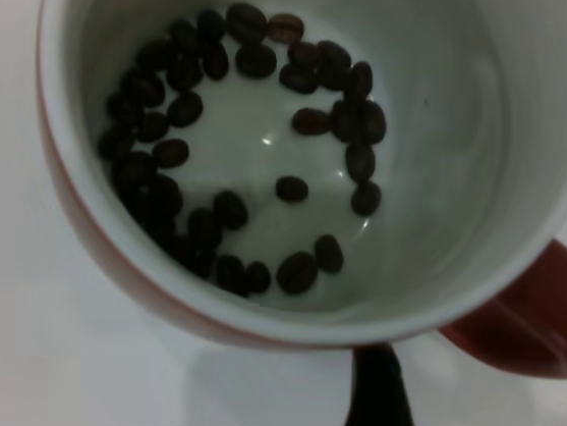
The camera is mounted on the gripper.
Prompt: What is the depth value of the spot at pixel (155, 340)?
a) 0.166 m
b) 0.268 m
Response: a

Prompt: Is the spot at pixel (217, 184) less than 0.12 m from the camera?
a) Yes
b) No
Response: b

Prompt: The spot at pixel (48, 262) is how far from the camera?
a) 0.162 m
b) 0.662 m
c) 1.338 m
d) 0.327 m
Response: a

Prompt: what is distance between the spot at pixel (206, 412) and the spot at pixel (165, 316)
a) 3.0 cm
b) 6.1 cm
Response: a

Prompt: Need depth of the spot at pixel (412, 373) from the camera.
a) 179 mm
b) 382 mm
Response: a

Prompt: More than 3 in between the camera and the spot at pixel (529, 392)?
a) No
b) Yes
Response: b

